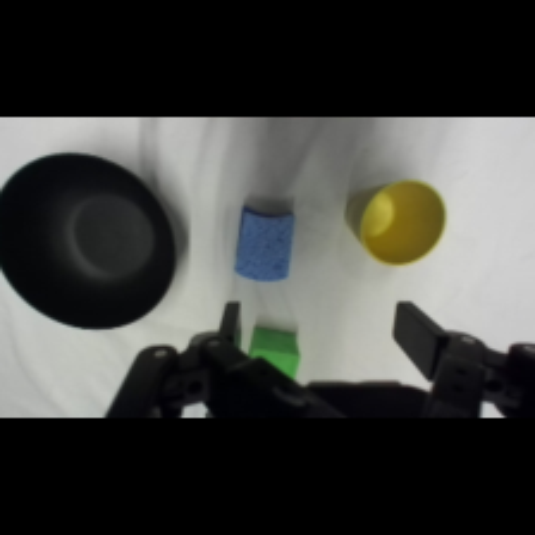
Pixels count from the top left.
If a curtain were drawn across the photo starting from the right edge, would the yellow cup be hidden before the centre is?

yes

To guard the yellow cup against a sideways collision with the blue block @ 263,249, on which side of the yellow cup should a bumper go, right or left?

left

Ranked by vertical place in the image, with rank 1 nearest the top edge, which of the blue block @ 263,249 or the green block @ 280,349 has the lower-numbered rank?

the blue block

